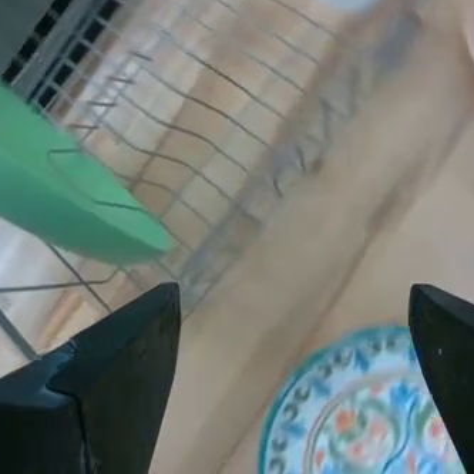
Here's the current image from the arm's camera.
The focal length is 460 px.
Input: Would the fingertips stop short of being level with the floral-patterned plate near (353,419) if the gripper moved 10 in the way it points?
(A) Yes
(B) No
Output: B
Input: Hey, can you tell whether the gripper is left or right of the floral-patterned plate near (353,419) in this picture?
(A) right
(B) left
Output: B
